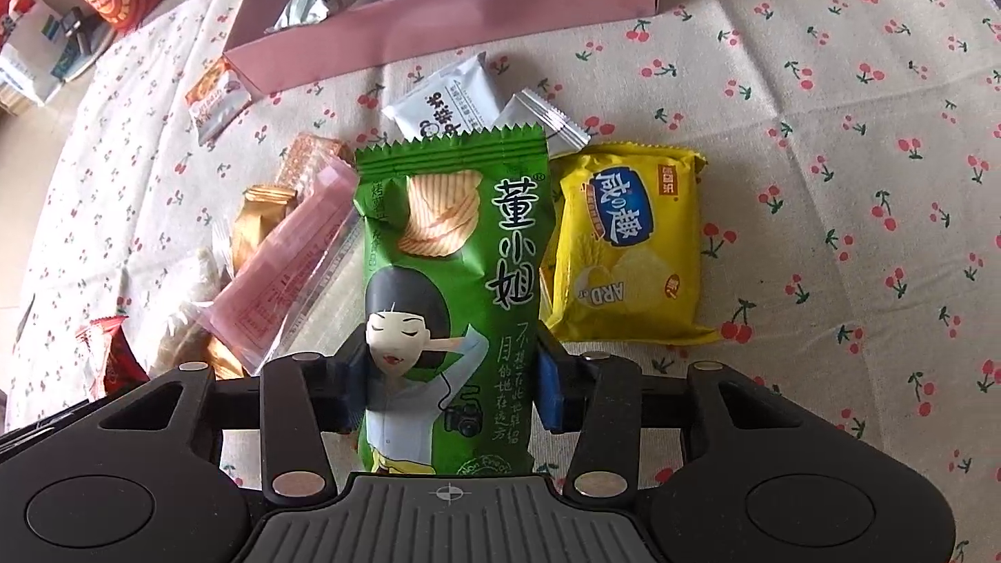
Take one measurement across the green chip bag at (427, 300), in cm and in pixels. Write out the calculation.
Physical size ≈ 4.0 cm
Endpoints: (366, 302), (539, 299)
Apparent size = √((539 - 366)² + (302 - 299)²) = 173 px
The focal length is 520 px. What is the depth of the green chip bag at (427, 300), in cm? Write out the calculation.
Depth = focal length × physical size / apparent size = 520 × 4.0 / 173 = 12.0 cm
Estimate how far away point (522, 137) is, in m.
0.122
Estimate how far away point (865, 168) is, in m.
0.171
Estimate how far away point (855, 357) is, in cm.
14.3
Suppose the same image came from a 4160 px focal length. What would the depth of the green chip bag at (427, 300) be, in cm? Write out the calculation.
Depth = focal length × physical size / apparent size = 4160 × 4.0 / 173 = 96.2 cm
